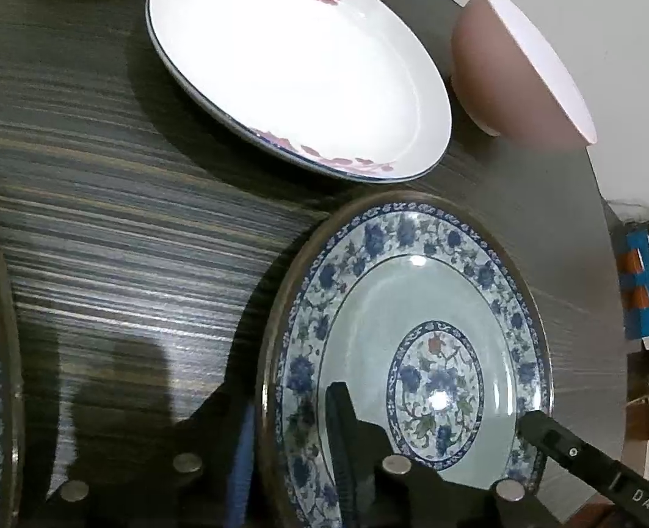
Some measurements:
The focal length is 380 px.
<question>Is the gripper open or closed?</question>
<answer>The gripper is open, with its two dark fingers spread apart.</answer>
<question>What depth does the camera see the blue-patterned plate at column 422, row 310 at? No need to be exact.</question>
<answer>I'd estimate 0.18 m.</answer>
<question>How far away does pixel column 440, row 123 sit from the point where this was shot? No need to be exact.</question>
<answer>The camera is 0.20 m from pixel column 440, row 123.</answer>
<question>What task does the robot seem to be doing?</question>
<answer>It seems to be handling dishes on a table, perhaps reaching to pick up or move one of them.</answer>
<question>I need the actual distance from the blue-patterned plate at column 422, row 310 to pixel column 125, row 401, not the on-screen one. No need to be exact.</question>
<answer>Close to 0.13 m.</answer>
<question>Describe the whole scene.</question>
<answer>Dishes sit on a dark table with a streaked, wood-like surface, including a plate with a blue floral pattern, a white dish with reddish decoration and a pink bowl with a white inside. Black gripper fingers reach in from the bottom, and the edge of another round item shows at the left. Blue and orange items are partly visible past the table's edge on the right.</answer>
